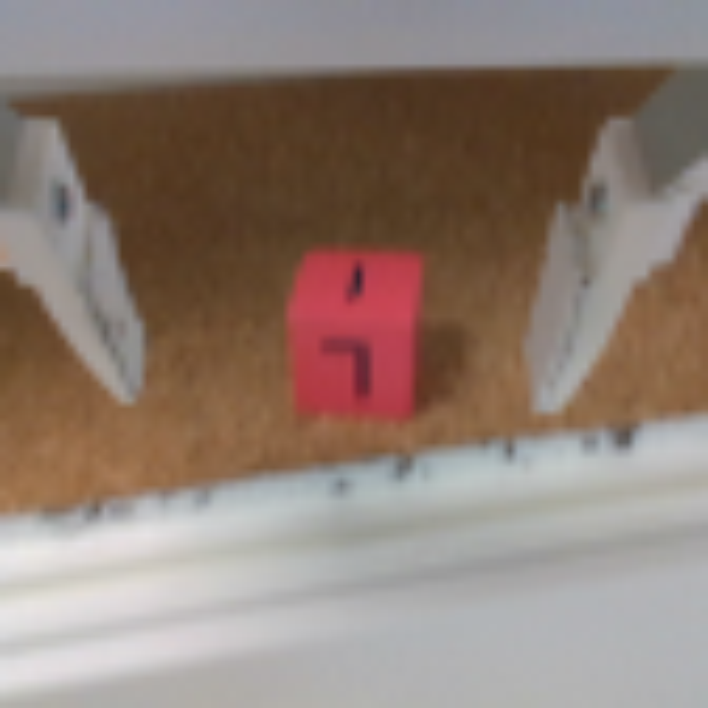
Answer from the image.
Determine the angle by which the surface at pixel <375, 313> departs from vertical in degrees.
85 deg
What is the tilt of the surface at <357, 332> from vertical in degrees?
4 deg
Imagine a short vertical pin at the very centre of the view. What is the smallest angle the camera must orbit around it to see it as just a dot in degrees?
50 deg
